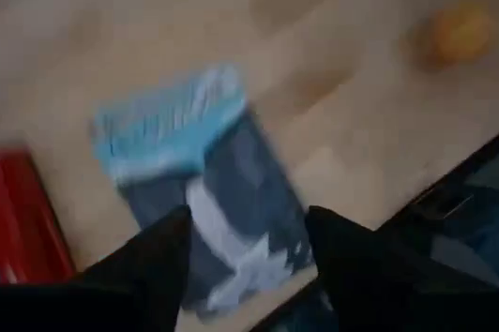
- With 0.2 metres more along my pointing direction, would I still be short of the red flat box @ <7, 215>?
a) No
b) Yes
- a)
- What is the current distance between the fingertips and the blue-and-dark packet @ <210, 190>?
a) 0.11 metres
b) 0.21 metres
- b)
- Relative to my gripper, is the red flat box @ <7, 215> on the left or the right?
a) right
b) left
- b)
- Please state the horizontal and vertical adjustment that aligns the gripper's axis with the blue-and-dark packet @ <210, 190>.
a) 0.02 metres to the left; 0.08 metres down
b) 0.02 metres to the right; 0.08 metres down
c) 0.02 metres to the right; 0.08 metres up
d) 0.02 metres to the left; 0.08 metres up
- a)
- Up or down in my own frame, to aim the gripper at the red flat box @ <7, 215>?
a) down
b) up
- a)
